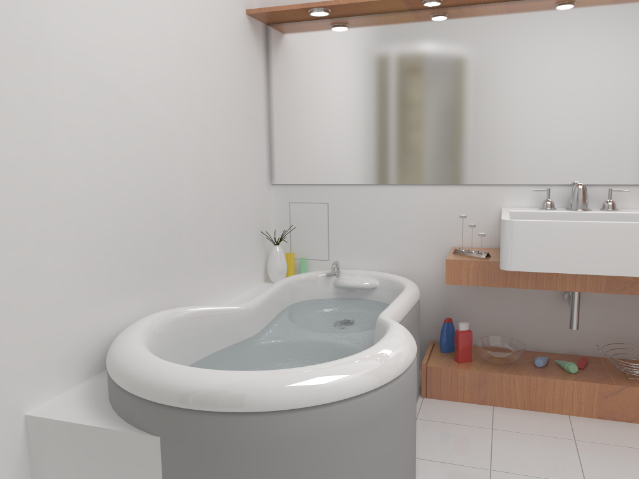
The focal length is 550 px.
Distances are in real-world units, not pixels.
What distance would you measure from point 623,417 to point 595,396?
0.14 metres

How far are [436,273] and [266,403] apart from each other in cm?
182

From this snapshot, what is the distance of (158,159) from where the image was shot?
216cm

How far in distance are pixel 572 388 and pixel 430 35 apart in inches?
72.6

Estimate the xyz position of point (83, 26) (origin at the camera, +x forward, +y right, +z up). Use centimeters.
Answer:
(176, -75, 68)

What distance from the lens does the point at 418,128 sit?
2.91 metres

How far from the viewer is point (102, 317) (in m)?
1.88

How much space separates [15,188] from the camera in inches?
60.2

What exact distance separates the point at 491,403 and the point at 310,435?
1537 mm

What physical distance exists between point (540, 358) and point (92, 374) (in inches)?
79.2

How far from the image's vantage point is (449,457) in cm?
222

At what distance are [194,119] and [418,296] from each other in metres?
1.31

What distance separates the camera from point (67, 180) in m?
1.71

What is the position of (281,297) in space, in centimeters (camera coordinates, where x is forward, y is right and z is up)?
(277, -19, -29)

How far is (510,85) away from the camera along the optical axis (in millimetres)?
2739

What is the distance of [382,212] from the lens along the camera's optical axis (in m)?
3.05

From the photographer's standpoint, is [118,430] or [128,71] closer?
[118,430]

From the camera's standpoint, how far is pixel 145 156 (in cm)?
208

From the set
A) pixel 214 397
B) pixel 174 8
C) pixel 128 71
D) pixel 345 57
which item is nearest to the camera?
pixel 214 397

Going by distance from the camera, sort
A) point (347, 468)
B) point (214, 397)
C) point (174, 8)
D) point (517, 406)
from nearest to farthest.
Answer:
point (214, 397), point (347, 468), point (174, 8), point (517, 406)

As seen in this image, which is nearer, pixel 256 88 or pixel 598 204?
pixel 598 204

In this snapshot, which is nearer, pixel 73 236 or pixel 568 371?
pixel 73 236

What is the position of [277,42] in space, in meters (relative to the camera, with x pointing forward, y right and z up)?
(3.08, -0.23, 1.10)
